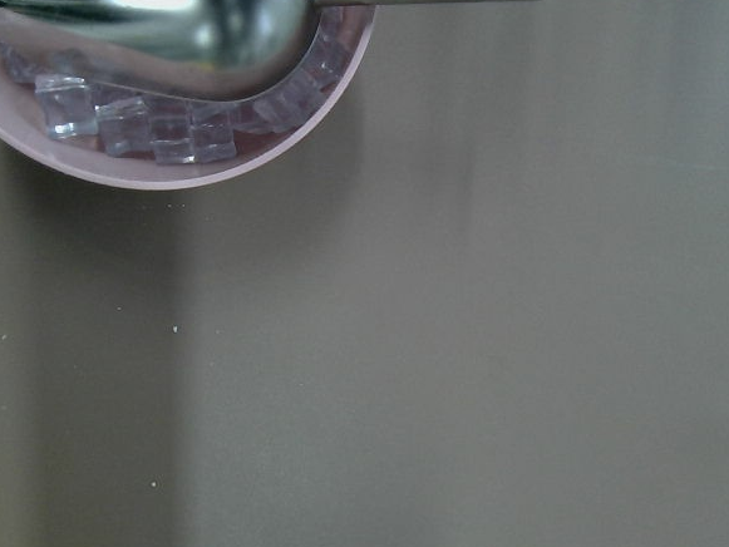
camera-to-pixel (365, 29) distance (inches):
10.0
camera-to-pixel (292, 195) distance (inches):
13.9
camera-to-pixel (479, 320) distance (inches):
14.6
camera-to-pixel (161, 486) distance (inches):
14.2
camera-to-pixel (404, 334) distance (inches):
14.4
camera-to-pixel (658, 377) distance (inches):
15.2
